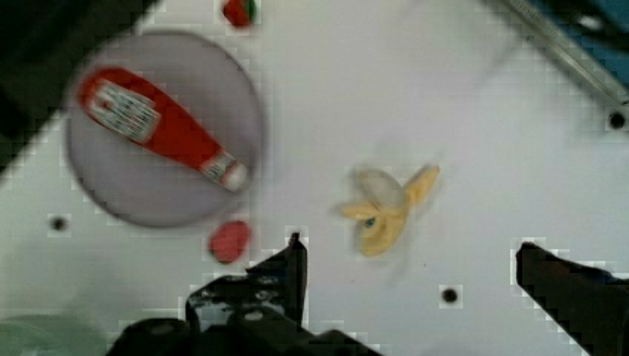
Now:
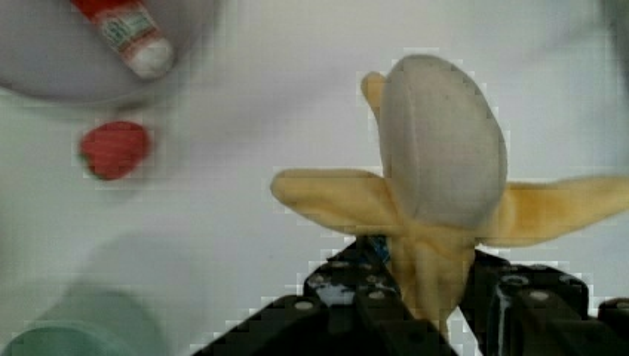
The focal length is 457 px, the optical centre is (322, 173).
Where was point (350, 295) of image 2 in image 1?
on the gripper
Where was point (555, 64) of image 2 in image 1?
[416, 24]
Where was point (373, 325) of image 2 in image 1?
on the gripper
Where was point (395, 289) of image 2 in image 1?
on the gripper
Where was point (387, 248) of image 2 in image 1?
moved
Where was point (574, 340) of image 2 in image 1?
on the gripper
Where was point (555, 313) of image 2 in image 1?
on the gripper
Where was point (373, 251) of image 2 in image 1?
on the gripper
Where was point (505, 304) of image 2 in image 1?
on the gripper
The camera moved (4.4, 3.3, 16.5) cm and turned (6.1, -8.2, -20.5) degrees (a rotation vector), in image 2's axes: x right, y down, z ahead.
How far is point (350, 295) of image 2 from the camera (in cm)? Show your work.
In image 1: it moves with the camera, so can't triangulate
Depth: about 11.5 cm
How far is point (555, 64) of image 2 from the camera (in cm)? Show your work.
In image 1: (416, 24)
Lens distortion: small
Without the rotation = (416, 24) rotated by (-6.1, 8.2, 20.5) degrees = (522, 124)
Parallax in y = 124 - 64 = 60 px
Pixels from centre = 124 - 173 = -49 px
Depth = (focal length * move down - pixels from centre * move ahead) / parallax = (457 * 3.3 - (-49) * 16.5) / 60 = (1508.1 - (-808.5)) / 60 = 2316.6 / 60 = 38.6 cm
